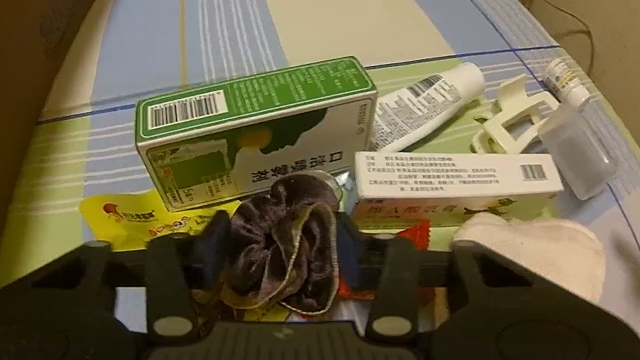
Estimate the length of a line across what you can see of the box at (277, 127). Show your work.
Physical span ≈ 10.6 cm
Opposite edges: (142, 159), (373, 105)
Span in the image = sqrt((373 - 142)^2 + (159 - 105)^2) = 237 px
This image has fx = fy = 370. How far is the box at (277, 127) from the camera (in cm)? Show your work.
Distance = focal length * physical span / span in the image = 370 * 10.6 / 237 = 16.5 cm
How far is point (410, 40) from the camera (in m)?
0.288
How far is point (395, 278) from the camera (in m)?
0.076
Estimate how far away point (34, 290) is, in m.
0.061
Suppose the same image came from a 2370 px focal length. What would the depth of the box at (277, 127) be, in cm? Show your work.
Distance = focal length * physical span / span in the image = 2370 * 10.6 / 237 = 106.0 cm
